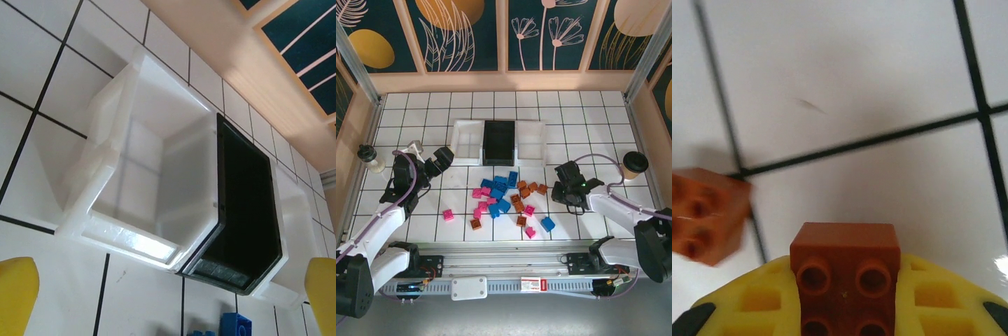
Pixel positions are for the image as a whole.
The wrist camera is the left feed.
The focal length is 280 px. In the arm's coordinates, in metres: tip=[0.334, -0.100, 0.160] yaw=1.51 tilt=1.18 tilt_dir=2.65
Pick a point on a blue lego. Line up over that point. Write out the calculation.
Blue lego: pixel (237, 325)
Going straight down, the gripper lands at: (11, 299)
Gap right in the image ≈ 0.240 m
Gap up in the image ≈ -0.012 m
Image right, in the arm's axes = (cos(yaw), sin(yaw)) = (cos(1.51), sin(1.51)) = (0.061, 0.998)
Image up, in the arm's axes = (-sin(yaw), cos(yaw)) = (-0.998, 0.061)
Move = gap right × image right + gap up × image up = 0.240 × (0.061, 0.998) + (-0.012) × (-0.998, 0.061) = (0.027, 0.239) m
New position = tip + move = (0.334, -0.100) + (0.027, 0.239) = (0.361, 0.139) m
Length of the move = √(0.027² + 0.239²) = 0.241 m
Lined up before the move (within 0.02 m)? 0.241 ≥ 0.02, so no
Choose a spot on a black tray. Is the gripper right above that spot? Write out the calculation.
Black tray: pixel (245, 210)
Going straight down, the gripper lands at: (11, 299)
Gap right in the image ≈ 0.252 m
Gap up in the image ≈ 0.125 m
Image right, in the arm's axes = (cos(yaw), sin(yaw)) = (cos(1.51), sin(1.51)) = (0.061, 0.998)
Image up, in the arm's axes = (-sin(yaw), cos(yaw)) = (-0.998, 0.061)
Move = gap right × image right + gap up × image up = 0.252 × (0.061, 0.998) + 0.125 × (-0.998, 0.061) = (-0.109, 0.259) m
New position = tip + move = (0.334, -0.100) + (-0.109, 0.259) = (0.225, 0.159) m
Length of the move = √((-0.109)² + 0.259²) = 0.281 m
Lined up (within 0.02 m)? 0.281 ≥ 0.02, so no
